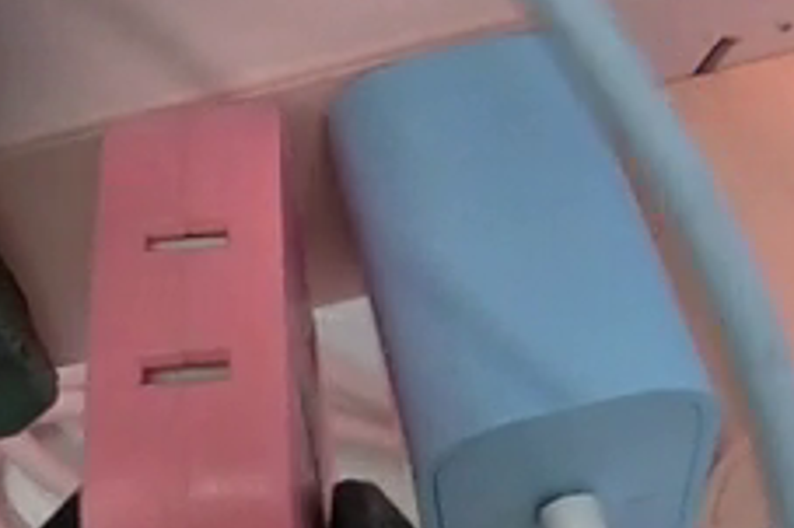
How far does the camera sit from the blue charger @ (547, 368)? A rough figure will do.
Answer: roughly 11 cm
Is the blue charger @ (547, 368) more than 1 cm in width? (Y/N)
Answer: Y
